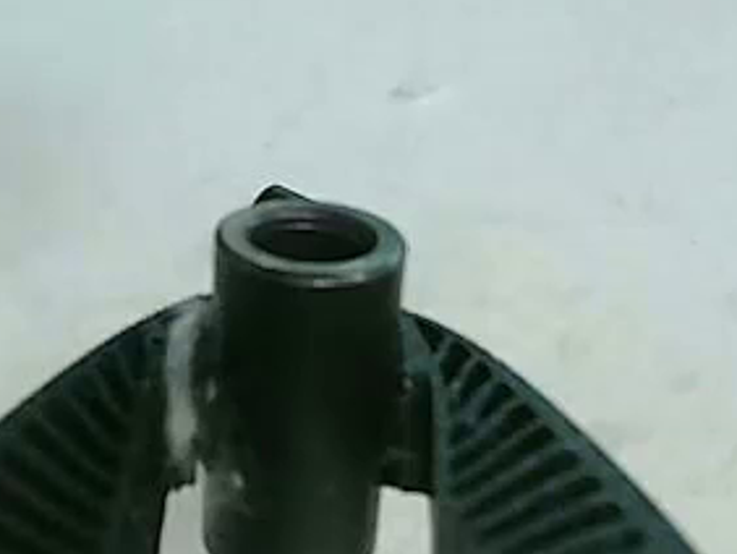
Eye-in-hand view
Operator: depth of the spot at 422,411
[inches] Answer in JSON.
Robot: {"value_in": 4.9}
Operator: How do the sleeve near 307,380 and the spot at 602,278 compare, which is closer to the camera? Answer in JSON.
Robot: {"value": "sleeve near 307,380"}
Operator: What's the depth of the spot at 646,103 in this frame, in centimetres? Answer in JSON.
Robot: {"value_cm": 34.9}
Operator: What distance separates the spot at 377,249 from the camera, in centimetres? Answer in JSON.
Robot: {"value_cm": 12.7}
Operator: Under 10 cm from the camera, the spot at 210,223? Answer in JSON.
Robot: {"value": false}
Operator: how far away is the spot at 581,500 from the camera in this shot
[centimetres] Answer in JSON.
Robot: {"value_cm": 10.3}
